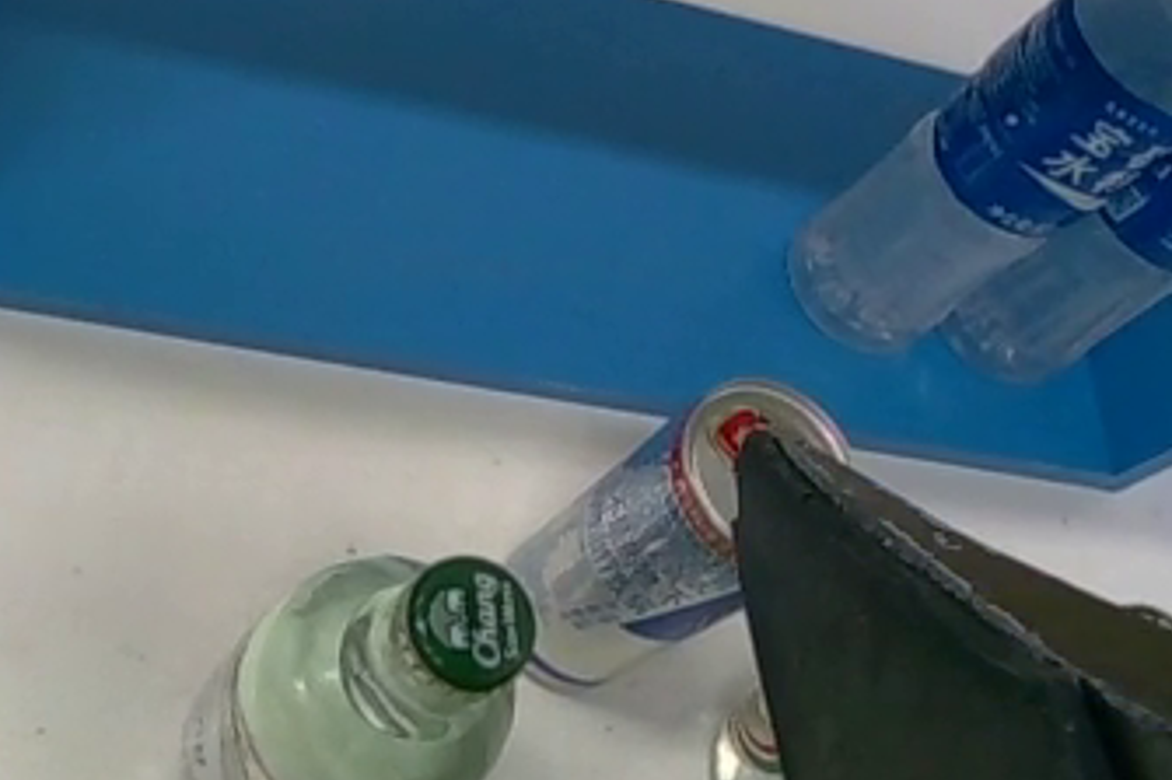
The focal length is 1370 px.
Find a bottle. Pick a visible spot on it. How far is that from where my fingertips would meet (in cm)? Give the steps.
Where the fingertips would meet: at (342, 455), depth ≈ 14.9 cm
Bottle: at (1107, 82), depth ≈ 40.7 cm
Forward = object depth − fingertip depth = 40.7 − 14.9 = 25.8 cm
Right of the fingertips ≈ 21.8 cm
Down from the fingertips ≈ -8.1 cm
Distance = √(forward² + right² + down²) = √(25.8² + 21.8² + (-8.1)²) = 34.7 cm
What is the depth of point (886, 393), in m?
0.535
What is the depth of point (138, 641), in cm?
41.0
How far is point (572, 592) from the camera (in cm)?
39.8
